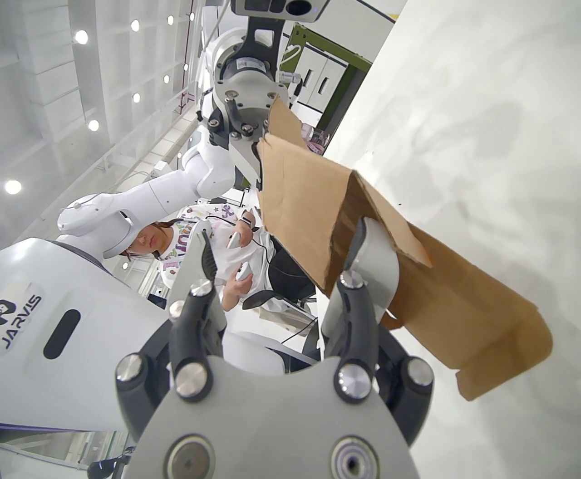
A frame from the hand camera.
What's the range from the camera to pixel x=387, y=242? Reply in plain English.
From the lens, pixel x=387, y=242 is about 9.3 cm away.
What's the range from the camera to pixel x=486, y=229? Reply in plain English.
From the lens, pixel x=486, y=229 is about 17.4 cm away.
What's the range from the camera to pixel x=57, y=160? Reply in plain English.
From the lens, pixel x=57, y=160 is about 366.3 cm away.
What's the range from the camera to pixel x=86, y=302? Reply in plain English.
From the lens, pixel x=86, y=302 is about 31.8 cm away.
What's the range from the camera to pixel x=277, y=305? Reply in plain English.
From the lens, pixel x=277, y=305 is about 89.5 cm away.
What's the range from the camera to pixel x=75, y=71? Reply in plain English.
From the lens, pixel x=75, y=71 is about 345.1 cm away.
